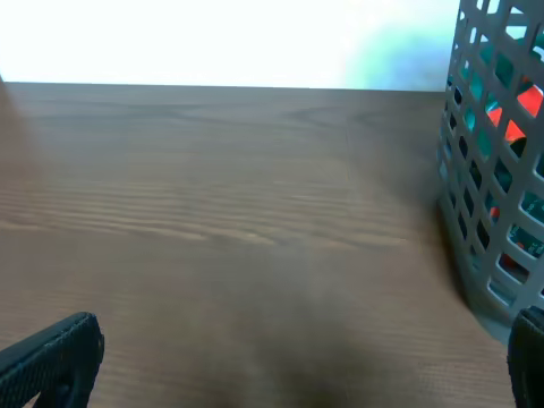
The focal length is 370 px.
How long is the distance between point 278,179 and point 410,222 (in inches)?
5.70

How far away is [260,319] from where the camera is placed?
271mm

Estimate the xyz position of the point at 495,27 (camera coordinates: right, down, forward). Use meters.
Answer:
(0.127, -0.100, 0.205)

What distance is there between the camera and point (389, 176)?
40.5 cm

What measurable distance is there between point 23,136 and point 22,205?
165 mm

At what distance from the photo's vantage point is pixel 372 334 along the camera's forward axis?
25.8 centimetres

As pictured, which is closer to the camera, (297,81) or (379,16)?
(379,16)

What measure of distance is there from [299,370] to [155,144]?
0.338 metres

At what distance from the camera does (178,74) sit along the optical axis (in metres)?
0.611

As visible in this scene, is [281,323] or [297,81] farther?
[297,81]

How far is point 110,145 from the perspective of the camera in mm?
469

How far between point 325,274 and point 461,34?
8.31 inches

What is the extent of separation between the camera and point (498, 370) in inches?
9.28

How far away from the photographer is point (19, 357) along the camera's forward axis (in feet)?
0.236

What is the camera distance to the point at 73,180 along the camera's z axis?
41.1cm

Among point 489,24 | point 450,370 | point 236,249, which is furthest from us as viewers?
point 236,249

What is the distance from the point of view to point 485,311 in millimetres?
249

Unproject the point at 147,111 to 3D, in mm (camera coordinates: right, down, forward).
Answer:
(-183, -136, 544)

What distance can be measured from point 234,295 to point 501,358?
0.628ft

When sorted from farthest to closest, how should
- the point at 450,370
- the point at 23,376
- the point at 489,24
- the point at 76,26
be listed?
the point at 76,26, the point at 450,370, the point at 489,24, the point at 23,376

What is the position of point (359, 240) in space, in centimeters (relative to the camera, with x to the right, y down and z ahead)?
(7.9, 3.3, 33.0)

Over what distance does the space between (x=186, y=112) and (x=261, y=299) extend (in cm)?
34.8

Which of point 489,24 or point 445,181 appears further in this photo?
point 445,181
